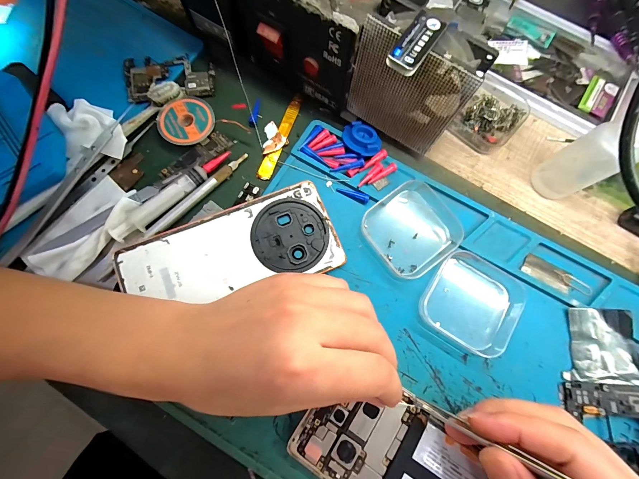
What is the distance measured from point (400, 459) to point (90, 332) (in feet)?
0.667

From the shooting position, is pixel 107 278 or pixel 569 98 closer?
pixel 107 278

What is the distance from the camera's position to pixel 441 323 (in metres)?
0.212

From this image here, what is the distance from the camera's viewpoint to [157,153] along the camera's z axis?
236mm

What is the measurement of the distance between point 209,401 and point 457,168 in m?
0.255

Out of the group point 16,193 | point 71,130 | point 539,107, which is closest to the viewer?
point 16,193

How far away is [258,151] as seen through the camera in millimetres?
243

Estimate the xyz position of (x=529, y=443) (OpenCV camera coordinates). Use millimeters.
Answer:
(105, 103, 142)

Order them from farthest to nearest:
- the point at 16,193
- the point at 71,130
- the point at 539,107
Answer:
the point at 539,107
the point at 71,130
the point at 16,193

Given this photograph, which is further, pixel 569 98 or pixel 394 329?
pixel 569 98

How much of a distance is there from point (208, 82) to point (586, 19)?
0.362 meters

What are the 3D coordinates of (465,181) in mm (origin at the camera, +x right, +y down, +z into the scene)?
(127, -50, 245)

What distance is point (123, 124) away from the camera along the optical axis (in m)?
0.228

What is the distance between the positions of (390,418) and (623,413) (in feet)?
0.531

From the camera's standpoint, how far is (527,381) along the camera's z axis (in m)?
0.204

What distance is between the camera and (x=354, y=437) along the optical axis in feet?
0.605

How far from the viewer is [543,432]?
0.141m

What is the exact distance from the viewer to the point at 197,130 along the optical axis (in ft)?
0.773

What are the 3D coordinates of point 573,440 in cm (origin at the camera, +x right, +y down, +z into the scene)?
(12.2, 9.7, 13.6)

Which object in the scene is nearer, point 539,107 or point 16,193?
point 16,193

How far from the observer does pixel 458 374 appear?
205mm

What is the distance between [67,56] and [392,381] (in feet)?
1.155

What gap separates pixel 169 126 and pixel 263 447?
250 millimetres
